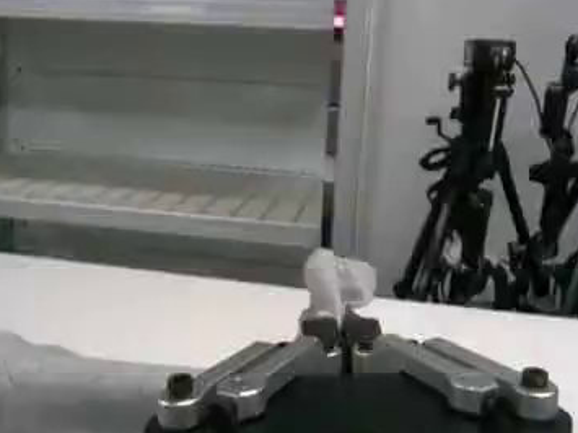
point [15, 77] distance from lens ... 1.39 metres
camera-nearest of point [59, 39] and point [440, 259] ... point [440, 259]
point [119, 119] z-depth ... 1.36 metres
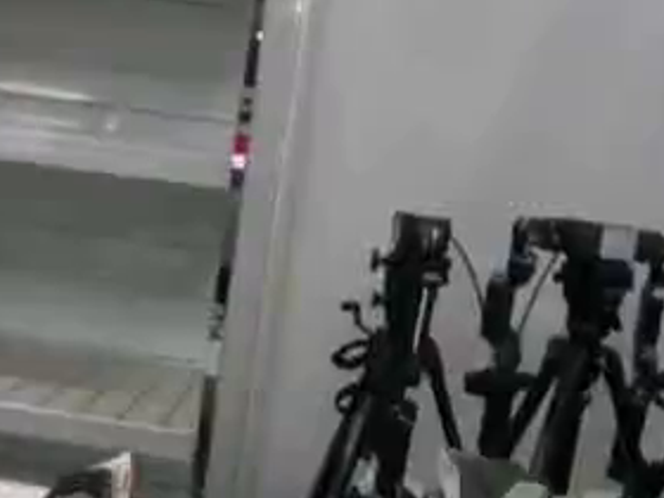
point [610, 335] distance from lens ... 1.28 metres
point [518, 3] z-depth ... 1.54 metres
